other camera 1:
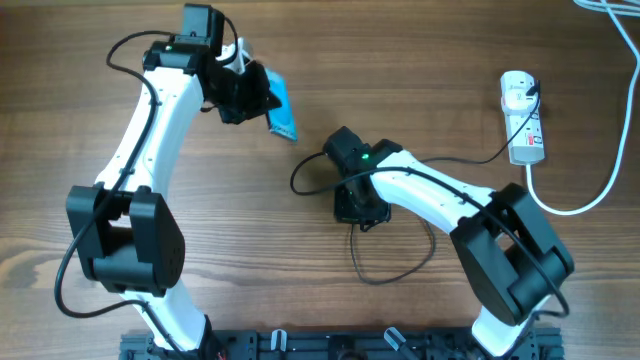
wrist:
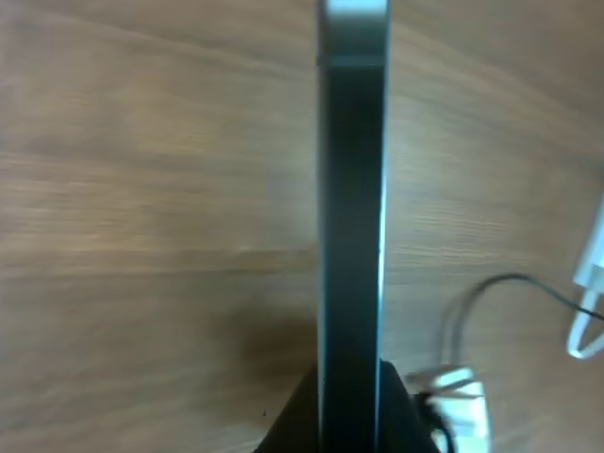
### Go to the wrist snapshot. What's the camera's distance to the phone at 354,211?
around 0.057 metres

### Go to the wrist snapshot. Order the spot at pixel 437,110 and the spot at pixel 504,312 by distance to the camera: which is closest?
the spot at pixel 437,110

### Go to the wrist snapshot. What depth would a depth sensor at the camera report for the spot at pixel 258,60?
around 0.223 metres

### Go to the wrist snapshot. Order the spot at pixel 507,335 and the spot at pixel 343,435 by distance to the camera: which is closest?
the spot at pixel 343,435

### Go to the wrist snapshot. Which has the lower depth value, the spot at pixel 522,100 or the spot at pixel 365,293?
the spot at pixel 365,293

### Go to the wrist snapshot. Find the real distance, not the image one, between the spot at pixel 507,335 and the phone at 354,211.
around 0.445 metres

